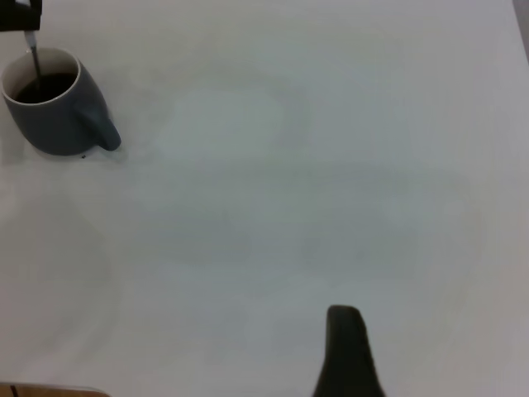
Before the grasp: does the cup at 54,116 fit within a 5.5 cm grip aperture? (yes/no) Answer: No.
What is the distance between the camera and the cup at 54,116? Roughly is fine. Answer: 52 cm.
